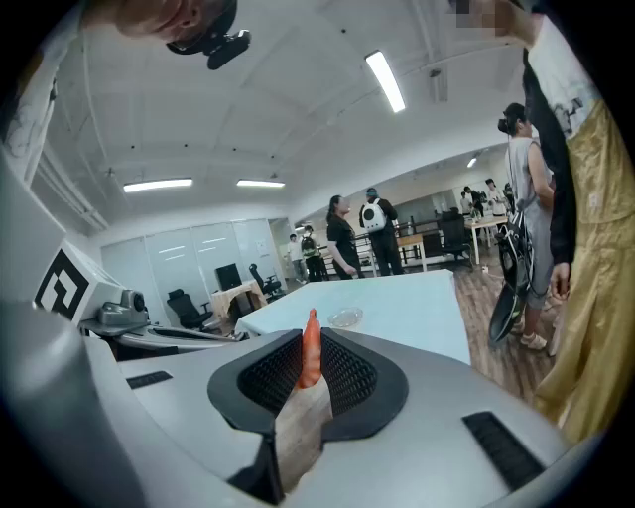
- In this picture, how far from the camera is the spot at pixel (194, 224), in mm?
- 2825 millimeters
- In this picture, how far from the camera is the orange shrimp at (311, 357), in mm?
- 97 millimeters
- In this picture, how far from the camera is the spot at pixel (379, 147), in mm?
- 2830 millimeters
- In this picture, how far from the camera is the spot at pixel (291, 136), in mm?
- 2839 millimeters
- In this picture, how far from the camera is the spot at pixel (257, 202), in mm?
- 4051 millimeters
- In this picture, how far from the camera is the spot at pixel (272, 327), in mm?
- 725 millimeters
